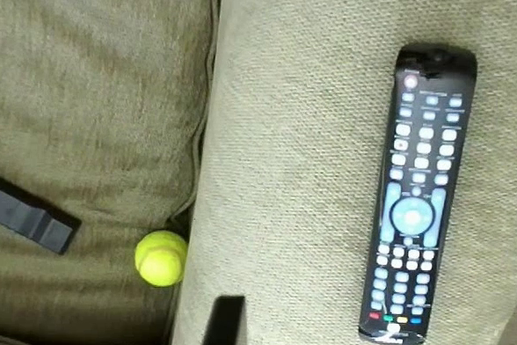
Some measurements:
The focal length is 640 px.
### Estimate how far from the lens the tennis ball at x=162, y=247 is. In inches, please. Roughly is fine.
About 29 inches.

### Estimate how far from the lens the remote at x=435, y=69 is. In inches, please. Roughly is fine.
About 15 inches.

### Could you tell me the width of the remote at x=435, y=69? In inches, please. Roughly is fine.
It's about 2 inches across.

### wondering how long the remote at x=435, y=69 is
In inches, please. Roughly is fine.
close to 8 inches

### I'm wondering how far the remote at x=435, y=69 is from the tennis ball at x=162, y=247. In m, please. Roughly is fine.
~0.45 metres

